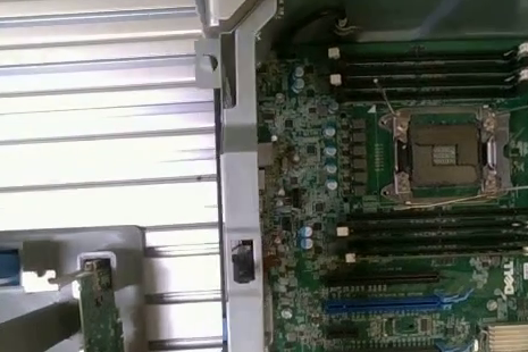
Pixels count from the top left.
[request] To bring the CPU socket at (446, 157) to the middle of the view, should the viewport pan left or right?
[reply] right
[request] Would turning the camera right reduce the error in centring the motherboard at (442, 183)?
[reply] yes
